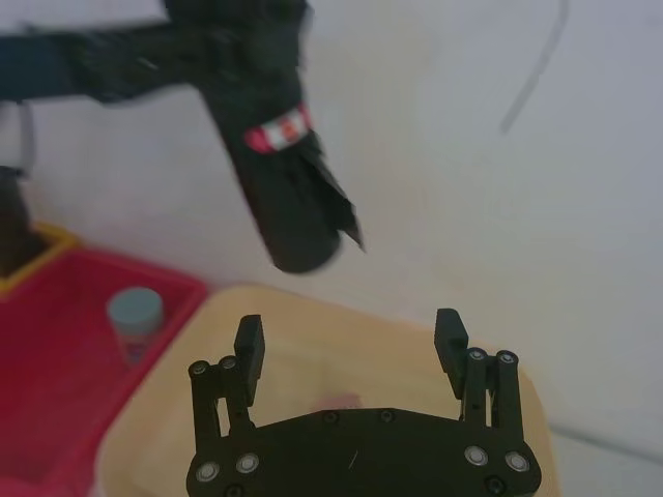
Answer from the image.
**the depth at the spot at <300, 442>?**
109 mm

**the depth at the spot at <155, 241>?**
481 mm

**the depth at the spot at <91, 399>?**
404 mm

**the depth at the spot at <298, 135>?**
188 mm

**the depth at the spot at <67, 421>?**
385 mm

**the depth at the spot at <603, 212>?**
315 mm

